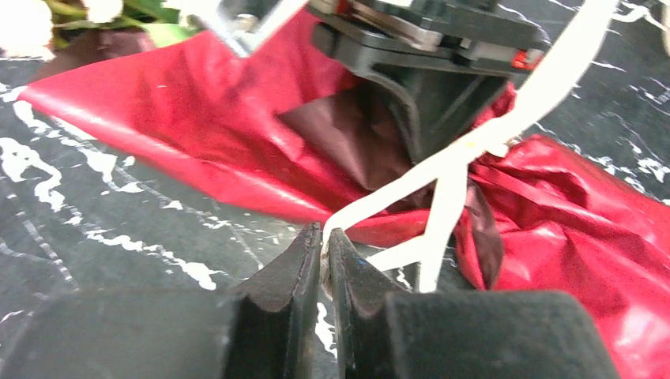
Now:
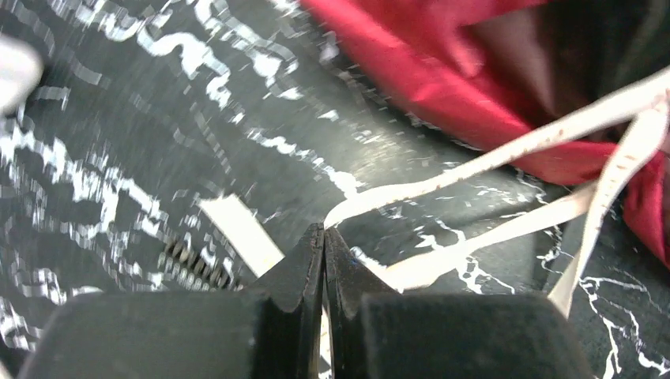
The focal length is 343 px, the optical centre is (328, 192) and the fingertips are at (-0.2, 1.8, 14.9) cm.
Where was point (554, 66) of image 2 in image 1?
[362, 144]
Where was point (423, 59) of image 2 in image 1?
[216, 165]
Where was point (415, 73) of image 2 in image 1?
[213, 179]
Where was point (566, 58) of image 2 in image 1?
[375, 132]
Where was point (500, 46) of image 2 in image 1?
[309, 133]
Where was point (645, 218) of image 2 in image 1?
[469, 266]
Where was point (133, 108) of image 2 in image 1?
out of view
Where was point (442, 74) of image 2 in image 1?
[241, 176]
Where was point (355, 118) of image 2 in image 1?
[199, 205]
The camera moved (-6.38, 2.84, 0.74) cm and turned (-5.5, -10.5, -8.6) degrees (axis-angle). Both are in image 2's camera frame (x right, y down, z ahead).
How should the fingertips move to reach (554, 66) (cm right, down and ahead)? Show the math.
In image 1: (362, 144)
Lens distortion: small
Corrected for the turn = (362, 144) rotated by (5.5, 10.5, 8.6) degrees = (438, 118)
Shift in x = 438 − 554 = -116 px
Pixels from centre = 438 − 328 = 110 px
Depth = (focal length × move right − pixels from centre × move ahead) ÷ shift = (343 × (-6.38) − 110 × 0.74) ÷ (-116) = (-2188.34 − 81.4) ÷ (-116) = -2269.74 ÷ (-116) = 19.6 cm
Right of the camera ≈ 13.1 cm
Down from the camera ≈ -7.3 cm
From the fingertips = (right, down, depth) − fingertips = (13.1, -7.3, 19.6) − (-0.2, 1.8, 14.9) = (13.3, -9.1, 4.7) cm
Between the fingers? no
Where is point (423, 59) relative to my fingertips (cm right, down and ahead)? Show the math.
In image 1: (216, 165)
Lens distortion: small
Corrected for the turn = (216, 165) rotated by (5.5, 10.5, 8.6) degrees = (289, 122)
Shift in x = 289 − 423 = -134 px
Pixels from centre = 289 − 328 = -39 px
Depth = (focal length × move right − pixels from centre × move ahead) ÷ shift = (343 × (-6.38) − (-39) × 0.74) ÷ (-134) = (-2188.34 − (-28.86)) ÷ (-134) = -2159.48 ÷ (-134) = 16.1 cm
Right of the camera = (x − centre x) × depth ÷ focal length = (423 − 328) × 16.1 ÷ 343 = 4.5 cm
Down from the camera = (y − centre y) × depth ÷ focal length = (59 − 192) × 16.1 ÷ 343 = -6.2 cm
From the fingertips = (right, down, depth) − fingertips = (4.5, -6.2, 16.1) − (-0.2, 1.8, 14.9) = (4.7, -8.0, 1.2) cm
Between the fingers? no
